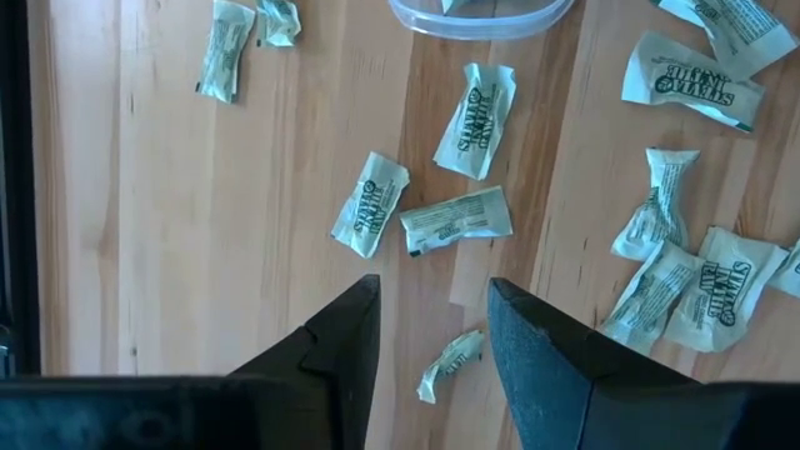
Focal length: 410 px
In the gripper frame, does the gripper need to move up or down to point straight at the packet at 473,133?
Up.
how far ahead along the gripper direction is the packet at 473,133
13.0 centimetres.
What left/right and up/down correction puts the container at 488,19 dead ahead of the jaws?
3.5 centimetres right / 8.7 centimetres up.
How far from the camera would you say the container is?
21.5 centimetres.
